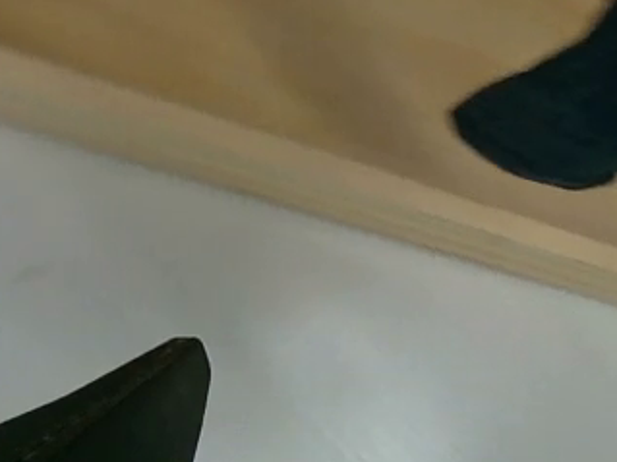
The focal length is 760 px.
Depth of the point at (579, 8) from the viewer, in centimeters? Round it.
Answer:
52
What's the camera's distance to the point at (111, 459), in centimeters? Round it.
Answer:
11
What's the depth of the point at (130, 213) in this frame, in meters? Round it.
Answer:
0.39
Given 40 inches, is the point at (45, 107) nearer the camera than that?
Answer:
yep
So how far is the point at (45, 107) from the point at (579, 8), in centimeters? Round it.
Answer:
36
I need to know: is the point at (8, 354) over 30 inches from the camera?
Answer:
nope
